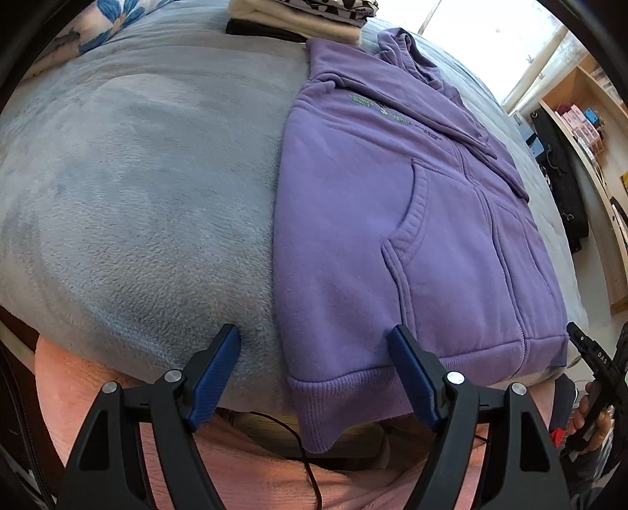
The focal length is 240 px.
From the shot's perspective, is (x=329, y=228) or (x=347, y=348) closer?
(x=347, y=348)

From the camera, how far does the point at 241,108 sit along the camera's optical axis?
0.606ft

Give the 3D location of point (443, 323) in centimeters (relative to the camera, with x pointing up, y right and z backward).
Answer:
(-3.8, 8.7, -14.1)

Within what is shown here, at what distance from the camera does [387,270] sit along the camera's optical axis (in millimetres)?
141

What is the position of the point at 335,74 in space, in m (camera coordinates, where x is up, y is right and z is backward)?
(0.250, 0.030, -0.240)

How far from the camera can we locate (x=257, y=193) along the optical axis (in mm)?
157

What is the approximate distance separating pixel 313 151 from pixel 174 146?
4.28 inches

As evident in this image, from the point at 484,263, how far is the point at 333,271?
0.152 meters

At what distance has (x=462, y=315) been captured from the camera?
14.6 centimetres

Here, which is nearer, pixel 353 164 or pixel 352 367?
pixel 352 367

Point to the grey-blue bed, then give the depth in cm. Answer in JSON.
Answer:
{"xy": [137, 177], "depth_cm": 13.0}

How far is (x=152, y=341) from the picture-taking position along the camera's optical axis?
0.105 metres

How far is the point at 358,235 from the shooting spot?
0.145 m

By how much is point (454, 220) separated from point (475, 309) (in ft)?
0.267

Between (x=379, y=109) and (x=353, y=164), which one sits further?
(x=379, y=109)

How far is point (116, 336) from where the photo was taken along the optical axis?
97mm

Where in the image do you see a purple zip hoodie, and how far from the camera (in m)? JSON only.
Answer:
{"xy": [385, 204], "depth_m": 0.166}

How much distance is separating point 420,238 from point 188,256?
0.152 metres

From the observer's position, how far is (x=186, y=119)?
161 mm
